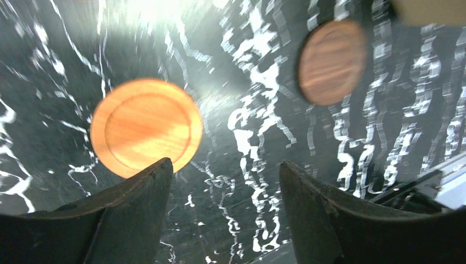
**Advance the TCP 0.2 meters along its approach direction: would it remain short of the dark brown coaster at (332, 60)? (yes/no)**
no

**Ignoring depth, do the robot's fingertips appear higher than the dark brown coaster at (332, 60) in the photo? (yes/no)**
no

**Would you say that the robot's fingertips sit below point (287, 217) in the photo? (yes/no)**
no

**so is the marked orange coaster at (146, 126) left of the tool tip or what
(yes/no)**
yes

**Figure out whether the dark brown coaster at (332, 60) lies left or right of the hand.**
right

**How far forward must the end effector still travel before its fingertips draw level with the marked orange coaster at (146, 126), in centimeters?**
5.0 centimeters

